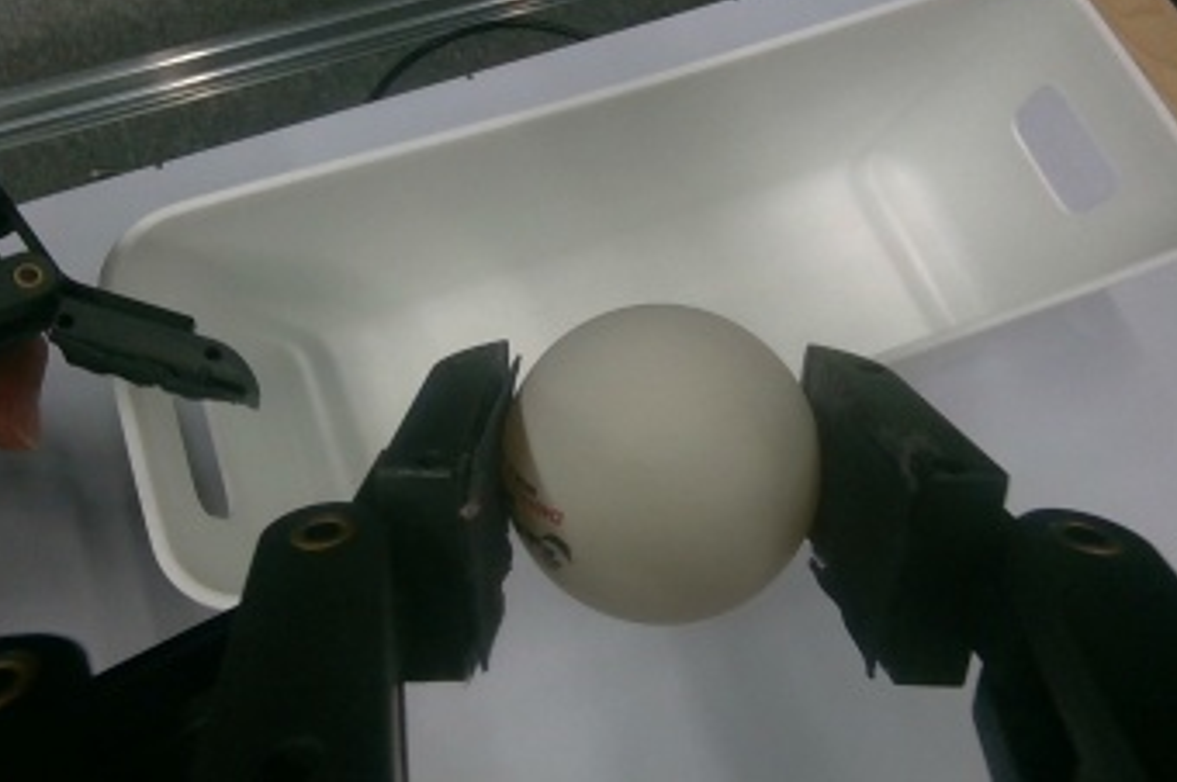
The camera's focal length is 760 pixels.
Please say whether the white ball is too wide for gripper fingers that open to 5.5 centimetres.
No.

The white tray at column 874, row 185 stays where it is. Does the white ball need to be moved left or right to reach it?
right

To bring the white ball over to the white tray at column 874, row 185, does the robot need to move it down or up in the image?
up

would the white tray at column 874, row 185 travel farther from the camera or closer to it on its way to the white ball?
closer

